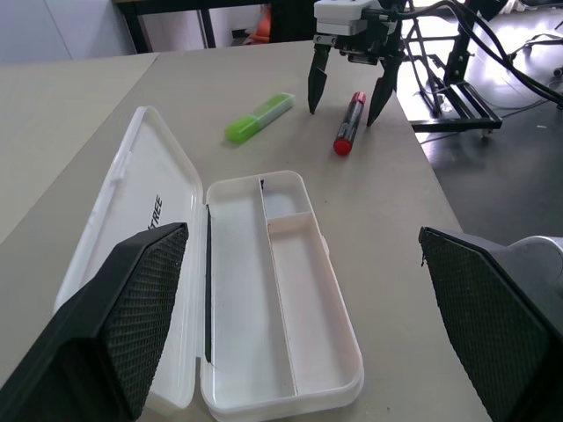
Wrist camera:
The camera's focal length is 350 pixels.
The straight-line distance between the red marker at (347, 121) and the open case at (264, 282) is 8.4 inches.
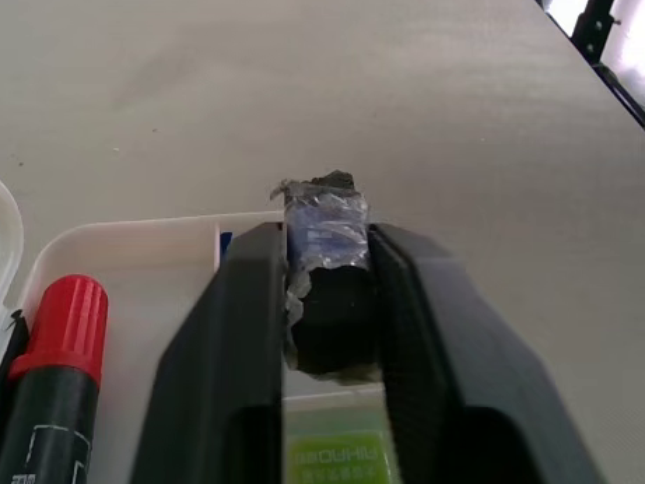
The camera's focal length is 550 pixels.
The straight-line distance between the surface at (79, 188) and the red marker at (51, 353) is 2.9 inches.
